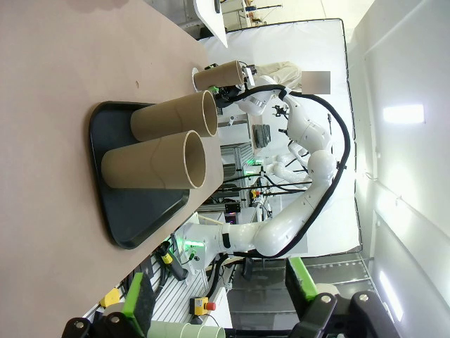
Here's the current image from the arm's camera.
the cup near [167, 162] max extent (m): 0.17
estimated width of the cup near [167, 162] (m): 0.07
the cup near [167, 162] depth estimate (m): 0.34
